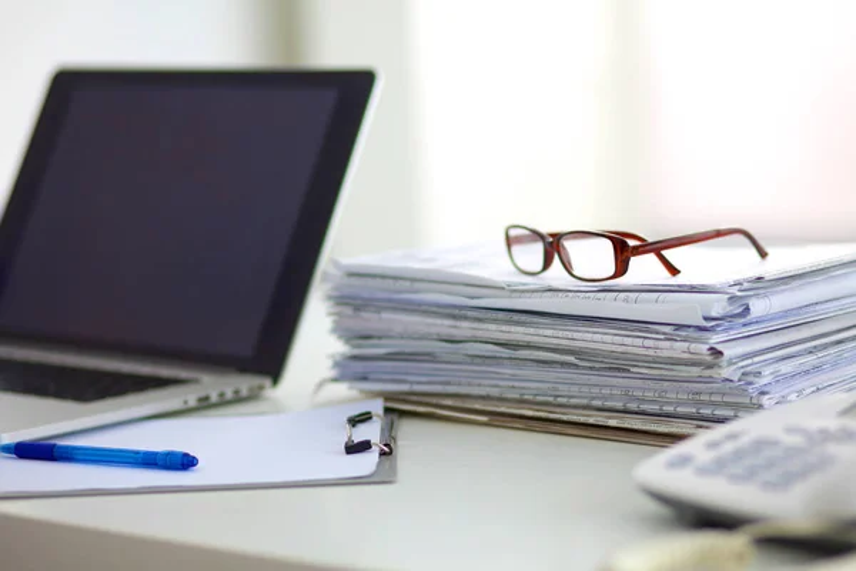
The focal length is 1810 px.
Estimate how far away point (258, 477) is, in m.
1.174
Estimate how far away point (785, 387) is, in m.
1.204
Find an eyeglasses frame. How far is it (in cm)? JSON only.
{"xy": [619, 247], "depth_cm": 124.3}
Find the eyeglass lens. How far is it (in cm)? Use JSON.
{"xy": [588, 256], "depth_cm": 140.8}
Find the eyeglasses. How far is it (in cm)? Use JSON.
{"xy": [599, 251], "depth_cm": 142.7}
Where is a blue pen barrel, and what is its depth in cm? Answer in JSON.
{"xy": [126, 457], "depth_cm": 121.1}
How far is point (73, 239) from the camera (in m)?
1.606
